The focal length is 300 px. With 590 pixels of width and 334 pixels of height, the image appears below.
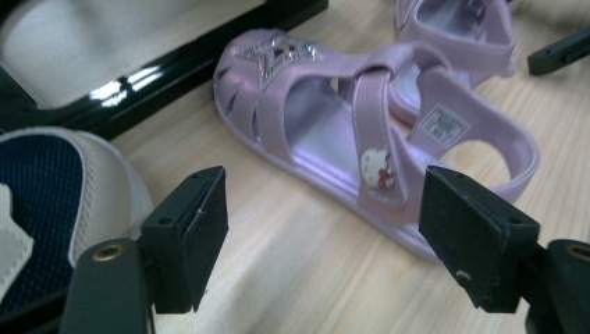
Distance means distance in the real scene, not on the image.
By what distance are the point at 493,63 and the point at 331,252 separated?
131 millimetres

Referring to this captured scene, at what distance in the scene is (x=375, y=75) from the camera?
11.6 centimetres

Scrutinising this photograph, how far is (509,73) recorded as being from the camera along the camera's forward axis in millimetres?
173

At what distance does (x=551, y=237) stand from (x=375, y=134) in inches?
5.05

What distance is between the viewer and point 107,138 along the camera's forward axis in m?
0.17

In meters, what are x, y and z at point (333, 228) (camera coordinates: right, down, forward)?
(0.019, 0.032, 0.155)

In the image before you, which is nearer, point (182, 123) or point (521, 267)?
point (521, 267)

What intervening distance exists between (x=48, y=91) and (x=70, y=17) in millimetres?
81

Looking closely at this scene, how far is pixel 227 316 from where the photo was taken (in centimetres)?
13.0

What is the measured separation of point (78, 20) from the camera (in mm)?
231

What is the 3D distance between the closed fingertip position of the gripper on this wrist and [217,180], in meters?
0.04

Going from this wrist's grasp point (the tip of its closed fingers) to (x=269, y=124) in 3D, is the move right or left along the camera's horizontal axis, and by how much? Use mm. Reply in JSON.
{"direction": "left", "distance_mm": 23}

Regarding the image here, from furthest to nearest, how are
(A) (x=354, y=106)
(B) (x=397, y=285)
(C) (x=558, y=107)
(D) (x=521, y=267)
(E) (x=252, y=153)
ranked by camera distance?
(C) (x=558, y=107) → (E) (x=252, y=153) → (B) (x=397, y=285) → (A) (x=354, y=106) → (D) (x=521, y=267)

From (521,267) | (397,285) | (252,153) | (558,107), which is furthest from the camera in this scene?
(558,107)

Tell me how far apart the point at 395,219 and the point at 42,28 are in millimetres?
278

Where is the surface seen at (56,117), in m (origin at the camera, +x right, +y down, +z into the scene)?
(-0.130, -0.027, 0.163)

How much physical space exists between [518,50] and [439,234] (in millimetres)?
253

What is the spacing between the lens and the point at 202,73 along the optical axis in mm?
199

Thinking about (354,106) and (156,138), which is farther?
(156,138)

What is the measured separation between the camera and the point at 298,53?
15.6 centimetres

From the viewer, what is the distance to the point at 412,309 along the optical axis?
137 millimetres

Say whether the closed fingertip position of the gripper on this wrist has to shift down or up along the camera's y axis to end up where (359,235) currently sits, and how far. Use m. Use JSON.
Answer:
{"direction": "down", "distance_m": 0.028}

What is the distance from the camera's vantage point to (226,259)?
0.14 meters

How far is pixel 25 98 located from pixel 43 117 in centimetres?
2.1

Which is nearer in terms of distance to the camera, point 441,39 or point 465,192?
point 465,192

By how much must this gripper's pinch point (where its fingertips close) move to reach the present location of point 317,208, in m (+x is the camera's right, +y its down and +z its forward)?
(0.002, 0.014, 0.048)

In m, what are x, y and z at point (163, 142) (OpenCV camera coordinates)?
(-0.077, -0.014, 0.177)
